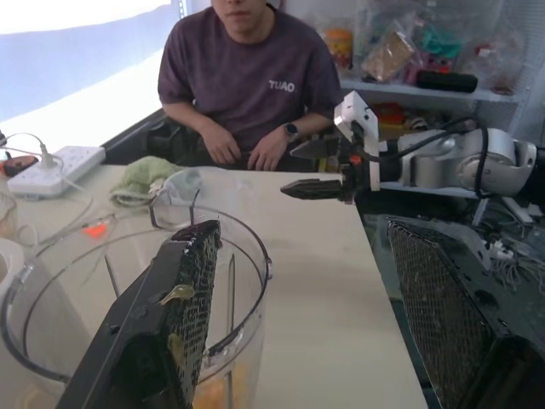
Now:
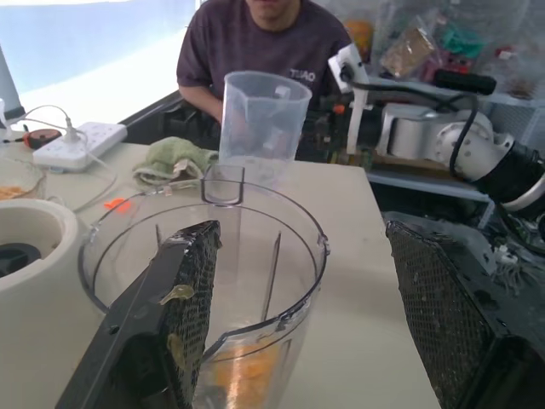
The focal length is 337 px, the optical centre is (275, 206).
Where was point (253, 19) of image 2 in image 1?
[228, 33]
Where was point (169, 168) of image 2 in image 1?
[145, 188]
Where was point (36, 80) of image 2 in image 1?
[15, 107]
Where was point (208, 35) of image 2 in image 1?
[185, 52]
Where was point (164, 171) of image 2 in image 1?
[140, 192]
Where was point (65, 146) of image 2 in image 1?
[40, 172]
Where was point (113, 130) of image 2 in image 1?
[90, 153]
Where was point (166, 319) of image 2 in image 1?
on the gripper
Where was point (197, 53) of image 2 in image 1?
[176, 70]
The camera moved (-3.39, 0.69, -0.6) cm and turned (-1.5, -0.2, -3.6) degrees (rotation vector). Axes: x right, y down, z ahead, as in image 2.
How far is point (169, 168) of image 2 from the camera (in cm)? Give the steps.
In image 1: (145, 188)
Lens distortion: small
Corrected for the turn = (145, 188) rotated by (1.5, 0.2, 3.6) degrees = (148, 171)
Shift in x = 148 - 169 = -21 px
Pixels from centre = 148 - 275 = -127 px
Depth = (focal length * move right - pixels from centre * move ahead) / shift = (337 * (-3.39) - (-127) * (-0.6)) / (-21) = (-1142.43 - 76.2) / (-21) = -1218.63 / (-21) = 58.0 cm
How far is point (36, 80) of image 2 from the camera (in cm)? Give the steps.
In image 1: (15, 107)
Lens distortion: too large to triangulate
Estimated depth: about 93.4 cm
